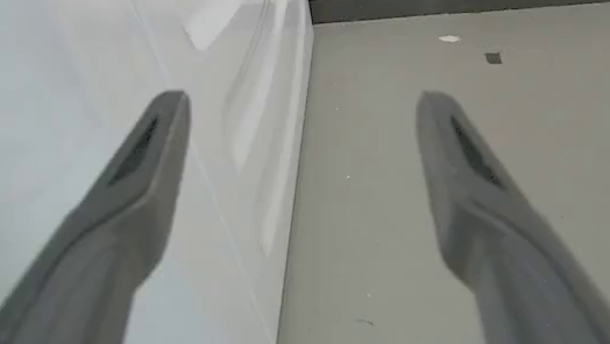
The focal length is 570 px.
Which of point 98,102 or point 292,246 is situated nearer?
point 98,102

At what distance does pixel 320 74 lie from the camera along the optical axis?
2.346 ft

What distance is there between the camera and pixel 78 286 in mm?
72

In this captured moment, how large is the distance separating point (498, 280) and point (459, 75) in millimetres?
621

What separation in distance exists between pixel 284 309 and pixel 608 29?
1.659 ft

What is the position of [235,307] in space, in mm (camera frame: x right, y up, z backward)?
(-44, -82, -371)

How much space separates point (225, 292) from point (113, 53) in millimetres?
178

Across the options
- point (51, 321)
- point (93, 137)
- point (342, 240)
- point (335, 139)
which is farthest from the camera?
point (335, 139)

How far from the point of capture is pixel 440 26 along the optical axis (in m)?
0.73

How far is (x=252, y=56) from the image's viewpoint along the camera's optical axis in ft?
1.40

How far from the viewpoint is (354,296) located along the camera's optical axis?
0.51 m

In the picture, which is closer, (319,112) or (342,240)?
(342,240)

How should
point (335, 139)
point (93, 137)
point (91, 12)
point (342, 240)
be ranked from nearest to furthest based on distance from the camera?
point (91, 12), point (93, 137), point (342, 240), point (335, 139)

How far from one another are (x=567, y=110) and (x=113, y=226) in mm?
613

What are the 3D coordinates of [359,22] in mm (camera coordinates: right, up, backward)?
(74, 206, -773)

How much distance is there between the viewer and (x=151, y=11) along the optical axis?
249mm

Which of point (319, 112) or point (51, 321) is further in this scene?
point (319, 112)

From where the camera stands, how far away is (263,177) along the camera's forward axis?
17.65 inches

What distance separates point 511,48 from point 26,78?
2.001ft

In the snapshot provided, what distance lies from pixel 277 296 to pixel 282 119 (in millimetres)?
156

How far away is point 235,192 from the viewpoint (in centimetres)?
37.6

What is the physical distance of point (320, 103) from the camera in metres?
0.68

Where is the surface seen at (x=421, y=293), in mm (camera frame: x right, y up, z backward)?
(96, -99, -502)
